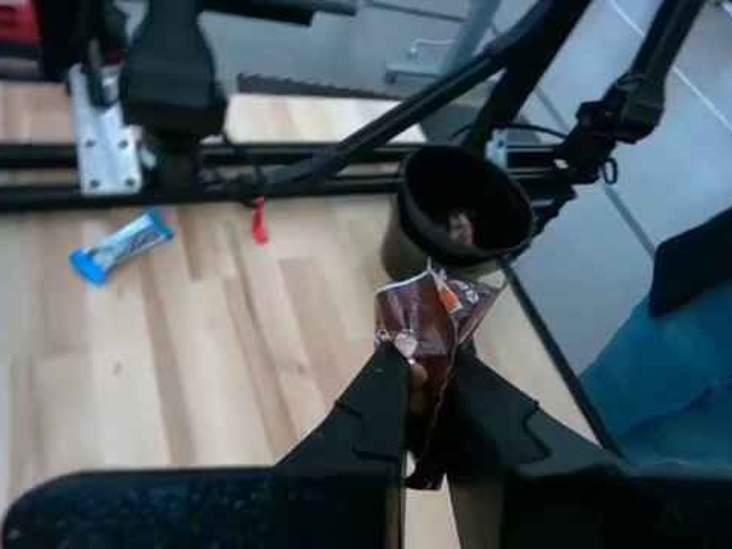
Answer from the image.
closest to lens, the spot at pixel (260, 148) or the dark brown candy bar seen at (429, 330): The dark brown candy bar seen at (429, 330).
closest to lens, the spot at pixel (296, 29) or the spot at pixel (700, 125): The spot at pixel (296, 29).
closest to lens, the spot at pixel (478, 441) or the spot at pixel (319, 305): The spot at pixel (478, 441).
